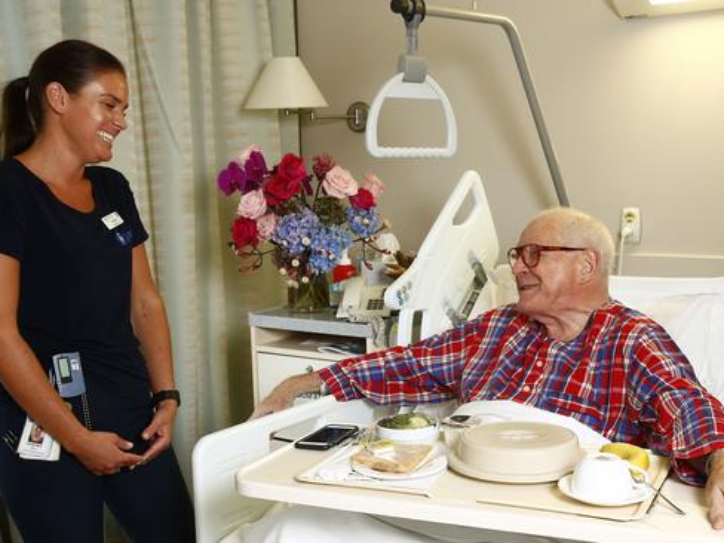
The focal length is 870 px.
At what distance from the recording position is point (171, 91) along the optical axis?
269cm

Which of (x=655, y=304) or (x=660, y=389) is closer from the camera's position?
(x=660, y=389)

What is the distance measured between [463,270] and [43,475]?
109 cm

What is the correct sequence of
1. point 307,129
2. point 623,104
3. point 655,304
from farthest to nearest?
point 307,129 > point 623,104 > point 655,304

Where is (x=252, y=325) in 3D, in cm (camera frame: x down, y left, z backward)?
(16, 32, -254)

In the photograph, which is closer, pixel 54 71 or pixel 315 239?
pixel 54 71

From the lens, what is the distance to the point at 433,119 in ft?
9.51

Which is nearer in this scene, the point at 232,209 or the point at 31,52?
the point at 31,52

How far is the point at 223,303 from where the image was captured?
9.49ft

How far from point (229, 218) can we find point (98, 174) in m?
1.09

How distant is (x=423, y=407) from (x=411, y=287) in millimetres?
280

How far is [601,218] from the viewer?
2.58 metres

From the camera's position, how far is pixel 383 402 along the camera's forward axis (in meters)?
1.88

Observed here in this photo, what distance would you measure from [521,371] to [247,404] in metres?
1.49

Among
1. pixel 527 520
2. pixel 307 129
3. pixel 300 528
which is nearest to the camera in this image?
pixel 527 520

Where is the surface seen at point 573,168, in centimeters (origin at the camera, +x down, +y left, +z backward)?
(-31, -64, -260)

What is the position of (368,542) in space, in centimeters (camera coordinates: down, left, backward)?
(42, -1, -134)

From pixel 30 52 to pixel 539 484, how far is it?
1820mm

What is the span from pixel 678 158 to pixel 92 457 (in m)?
1.74

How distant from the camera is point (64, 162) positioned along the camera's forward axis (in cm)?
170

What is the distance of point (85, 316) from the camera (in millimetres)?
1687

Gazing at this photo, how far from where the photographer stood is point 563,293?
69.7 inches

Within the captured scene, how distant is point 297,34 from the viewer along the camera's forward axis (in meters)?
3.19
